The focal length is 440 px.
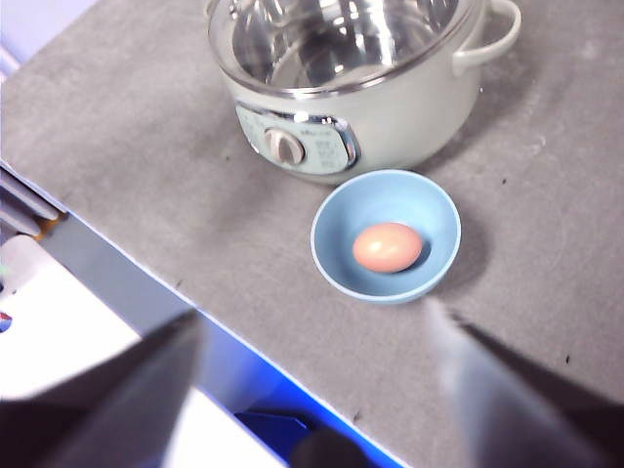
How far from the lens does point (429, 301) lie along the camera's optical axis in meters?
0.371

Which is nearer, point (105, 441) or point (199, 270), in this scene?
point (105, 441)

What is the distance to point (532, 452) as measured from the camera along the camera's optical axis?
3.22 inches

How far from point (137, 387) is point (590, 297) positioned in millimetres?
353

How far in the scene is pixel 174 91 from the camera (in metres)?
0.604

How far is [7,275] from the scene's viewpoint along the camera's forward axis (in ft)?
1.686

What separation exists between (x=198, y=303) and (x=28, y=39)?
130.1cm

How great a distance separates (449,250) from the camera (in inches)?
13.64

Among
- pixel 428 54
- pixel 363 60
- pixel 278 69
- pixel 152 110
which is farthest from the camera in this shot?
pixel 152 110

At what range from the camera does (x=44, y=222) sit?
5.503 ft

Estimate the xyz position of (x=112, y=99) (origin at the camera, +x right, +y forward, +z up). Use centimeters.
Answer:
(-28.1, 63.0, 19.1)

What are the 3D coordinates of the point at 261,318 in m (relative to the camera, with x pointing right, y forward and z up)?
(-0.046, 0.404, -0.077)

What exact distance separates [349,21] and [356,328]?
1.078 feet

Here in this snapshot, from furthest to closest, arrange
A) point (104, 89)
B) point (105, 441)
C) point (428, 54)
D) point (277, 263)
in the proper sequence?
point (104, 89), point (277, 263), point (428, 54), point (105, 441)

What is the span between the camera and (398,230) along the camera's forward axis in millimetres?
370

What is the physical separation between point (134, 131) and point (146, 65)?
0.130m

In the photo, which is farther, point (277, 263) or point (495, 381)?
point (277, 263)

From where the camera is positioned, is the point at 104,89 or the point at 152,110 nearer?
the point at 152,110

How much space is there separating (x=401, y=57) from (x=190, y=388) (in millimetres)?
453

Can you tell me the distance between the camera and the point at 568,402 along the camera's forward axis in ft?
0.263

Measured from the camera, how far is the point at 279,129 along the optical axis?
0.371m

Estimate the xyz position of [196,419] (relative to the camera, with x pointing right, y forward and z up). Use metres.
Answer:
(-0.098, 0.379, -0.158)

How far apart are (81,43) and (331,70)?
0.480 metres
